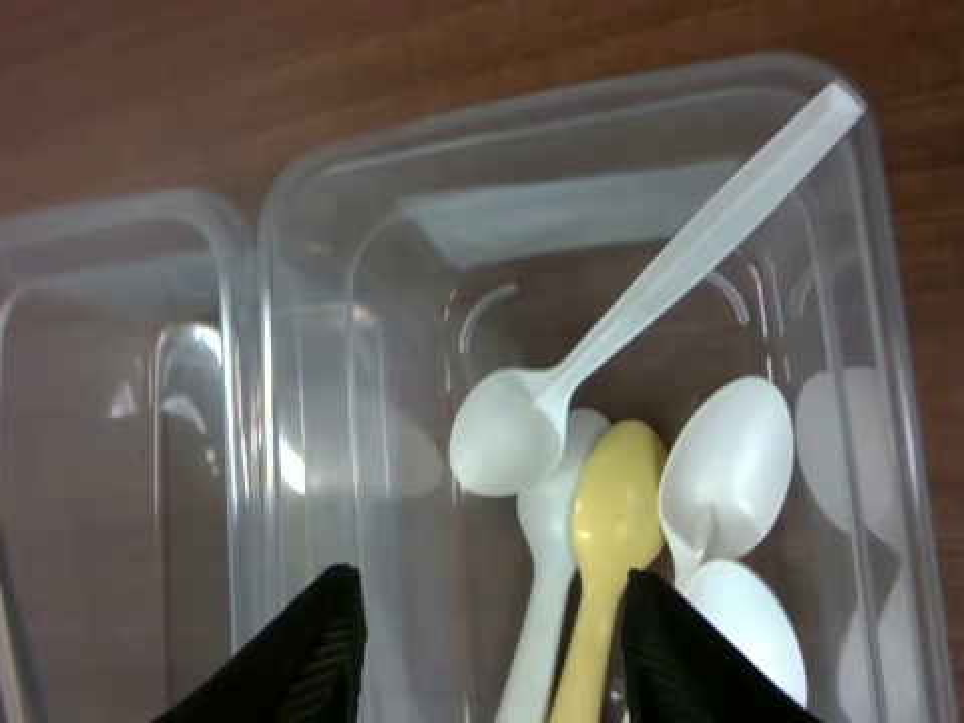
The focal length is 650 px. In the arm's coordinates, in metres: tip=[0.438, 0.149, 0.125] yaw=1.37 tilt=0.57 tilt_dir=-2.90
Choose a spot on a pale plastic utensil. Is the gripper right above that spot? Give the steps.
Pale plastic utensil: at (545, 505)
Going straight down, the gripper lands at: (592, 497)
Error right in the image ≈ -0.016 m
Error up in the image ≈ -0.004 m
Image right, in the arm's axes = (cos(yaw), sin(yaw)) = (cos(1.37), sin(1.37)) = (0.199, 0.980)
Image up, in the arm's axes = (-sin(yaw), cos(yaw)) = (-0.980, 0.199)
Move = error right × image right + error up × image up = -0.016 × (0.199, 0.980) + (-0.004) × (-0.980, 0.199) = (0.001, -0.016) m
Goal = tip + move = (0.438, 0.149) + (0.001, -0.016) = (0.439, 0.133) m
Distance to move = √(0.001² + (-0.016)²) = 0.016 m
Lined up (within 0.02 m)? 0.016 < 0.02, so yes
